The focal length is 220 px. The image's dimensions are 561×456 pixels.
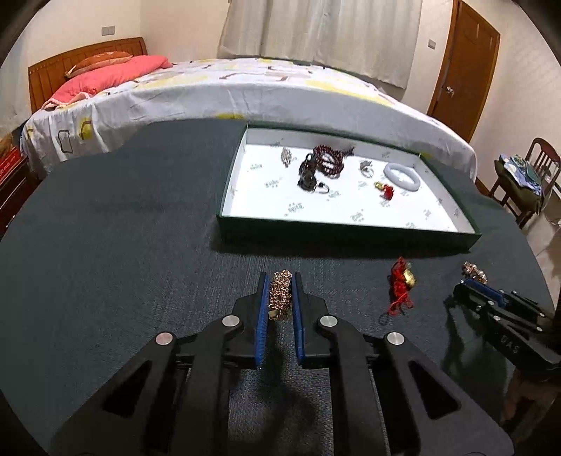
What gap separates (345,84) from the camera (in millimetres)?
673

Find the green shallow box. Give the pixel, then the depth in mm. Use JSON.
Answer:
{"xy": [347, 230], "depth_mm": 176}

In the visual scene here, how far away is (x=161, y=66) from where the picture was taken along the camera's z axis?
0.985 m

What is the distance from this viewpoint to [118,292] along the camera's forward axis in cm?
13.9

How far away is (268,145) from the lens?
1.069ft

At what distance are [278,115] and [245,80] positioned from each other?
0.152 meters

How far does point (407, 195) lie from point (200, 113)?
0.502 m

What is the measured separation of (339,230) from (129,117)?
65.6cm

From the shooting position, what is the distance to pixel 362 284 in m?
0.175

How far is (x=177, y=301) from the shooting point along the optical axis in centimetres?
14.6

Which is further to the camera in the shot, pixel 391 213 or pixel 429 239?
pixel 391 213

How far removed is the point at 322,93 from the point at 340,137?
0.230m

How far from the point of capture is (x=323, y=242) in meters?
0.188

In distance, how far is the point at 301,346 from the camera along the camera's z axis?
6.6cm

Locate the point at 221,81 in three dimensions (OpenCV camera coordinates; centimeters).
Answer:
(-16.4, -40.0, 48.0)

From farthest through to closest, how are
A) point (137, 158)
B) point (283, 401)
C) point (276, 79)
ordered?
point (276, 79) → point (137, 158) → point (283, 401)

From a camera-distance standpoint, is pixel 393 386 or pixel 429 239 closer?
pixel 393 386

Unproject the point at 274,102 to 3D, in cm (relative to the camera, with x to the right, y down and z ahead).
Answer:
(-1.6, -30.5, 46.9)
